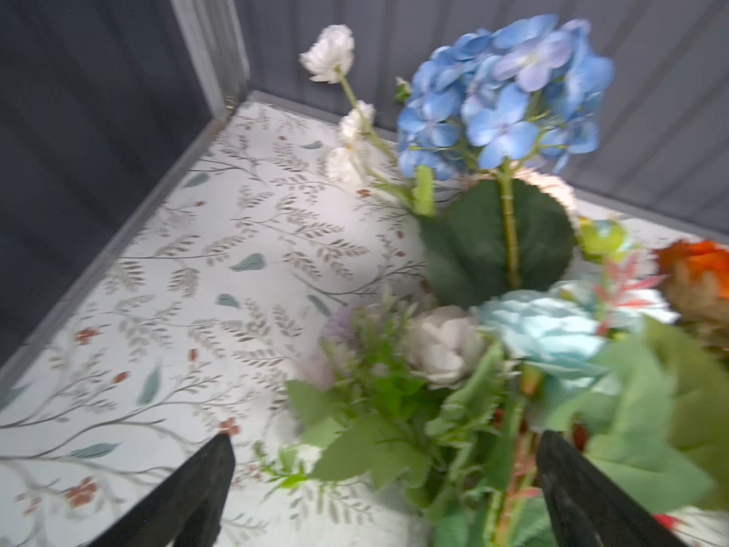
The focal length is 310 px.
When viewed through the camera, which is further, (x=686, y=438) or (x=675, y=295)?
(x=675, y=295)

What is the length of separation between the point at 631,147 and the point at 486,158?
0.279 m

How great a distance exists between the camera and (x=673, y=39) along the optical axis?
264 mm

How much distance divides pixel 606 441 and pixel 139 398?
298mm

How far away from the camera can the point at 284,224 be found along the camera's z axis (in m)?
0.321

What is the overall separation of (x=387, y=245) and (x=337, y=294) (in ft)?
0.244

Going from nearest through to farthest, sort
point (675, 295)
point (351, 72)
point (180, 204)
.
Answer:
1. point (675, 295)
2. point (180, 204)
3. point (351, 72)

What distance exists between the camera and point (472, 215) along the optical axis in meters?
0.259

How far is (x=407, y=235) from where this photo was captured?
327 mm

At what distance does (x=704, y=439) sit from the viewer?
13.9 cm

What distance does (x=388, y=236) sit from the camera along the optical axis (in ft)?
1.063

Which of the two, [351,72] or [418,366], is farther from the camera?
[351,72]

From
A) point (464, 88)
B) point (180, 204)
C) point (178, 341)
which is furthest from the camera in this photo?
point (180, 204)

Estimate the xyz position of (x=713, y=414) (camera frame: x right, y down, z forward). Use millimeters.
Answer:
(169, 64, 137)

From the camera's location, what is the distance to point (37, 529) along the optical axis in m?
0.201

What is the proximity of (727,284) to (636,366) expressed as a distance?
0.090m

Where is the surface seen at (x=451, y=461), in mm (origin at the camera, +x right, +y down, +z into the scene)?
(50, 100, 171)

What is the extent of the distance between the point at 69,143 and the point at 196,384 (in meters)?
0.232

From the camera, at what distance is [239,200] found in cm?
33.2

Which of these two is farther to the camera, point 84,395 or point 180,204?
point 180,204

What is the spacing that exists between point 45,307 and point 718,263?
1.668ft

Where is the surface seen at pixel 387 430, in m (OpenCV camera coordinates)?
(0.013, 0.079, 0.164)

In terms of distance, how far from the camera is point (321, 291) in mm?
289
